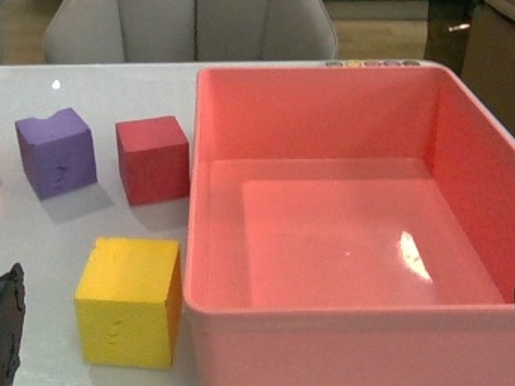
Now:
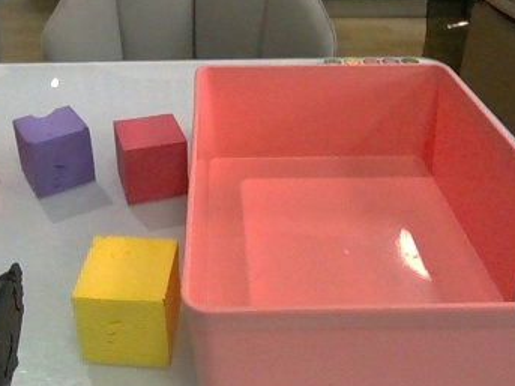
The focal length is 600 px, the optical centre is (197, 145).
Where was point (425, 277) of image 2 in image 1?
[426, 278]
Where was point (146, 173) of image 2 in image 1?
[148, 175]
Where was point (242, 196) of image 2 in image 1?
[243, 197]
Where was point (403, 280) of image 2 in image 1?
[404, 281]
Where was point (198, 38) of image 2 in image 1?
[200, 40]
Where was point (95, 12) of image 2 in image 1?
[97, 14]
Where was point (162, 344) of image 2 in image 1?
[164, 345]
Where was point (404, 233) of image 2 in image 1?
[405, 235]
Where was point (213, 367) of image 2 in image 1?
[215, 368]
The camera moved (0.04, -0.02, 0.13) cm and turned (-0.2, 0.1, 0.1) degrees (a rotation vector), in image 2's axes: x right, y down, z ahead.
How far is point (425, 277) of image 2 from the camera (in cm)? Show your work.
Match in image 1: (426, 278)
Lens distortion: small
Corrected for the turn = (426, 278) rotated by (0.2, -0.1, -0.1) degrees = (425, 275)
Disparity in y = 275 - 277 = -2 px, too small to triangulate
Depth ≈ 46.9 cm
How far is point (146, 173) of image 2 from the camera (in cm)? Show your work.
Match in image 1: (148, 175)
Lens distortion: small
Corrected for the turn = (148, 175) rotated by (0.2, -0.1, -0.1) degrees = (147, 173)
Disparity in x = 147 - 146 = 1 px, too small to triangulate
Depth ≈ 55.2 cm
